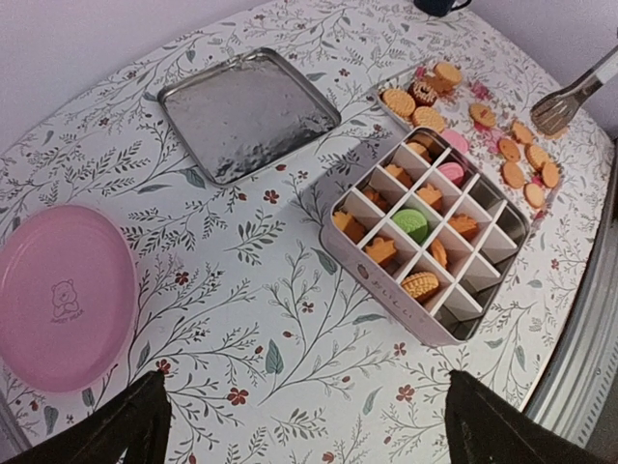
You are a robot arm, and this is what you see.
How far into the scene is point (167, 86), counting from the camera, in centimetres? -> Roughly 39.4 centimetres.
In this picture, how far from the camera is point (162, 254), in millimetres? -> I'd estimate 315 millimetres.
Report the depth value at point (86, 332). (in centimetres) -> 26.8 centimetres or so.
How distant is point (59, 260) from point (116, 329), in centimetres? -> I get 10.5 centimetres.
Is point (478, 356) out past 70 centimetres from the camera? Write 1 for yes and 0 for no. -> 0
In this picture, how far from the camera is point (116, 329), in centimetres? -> Point (116, 329) sits about 27.4 centimetres away.
